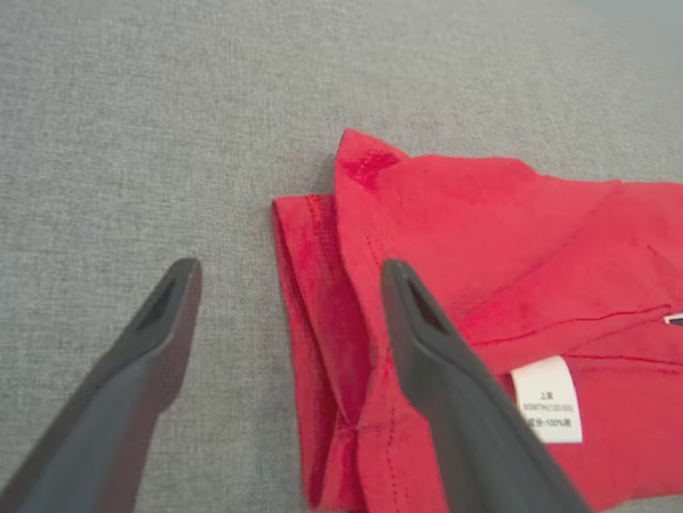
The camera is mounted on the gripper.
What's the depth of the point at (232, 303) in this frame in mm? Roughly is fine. ~158 mm
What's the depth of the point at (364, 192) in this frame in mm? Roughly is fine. ~184 mm
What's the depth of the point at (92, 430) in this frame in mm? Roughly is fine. ~60 mm
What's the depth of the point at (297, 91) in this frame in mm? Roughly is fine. ~211 mm
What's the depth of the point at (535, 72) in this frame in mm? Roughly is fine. ~305 mm
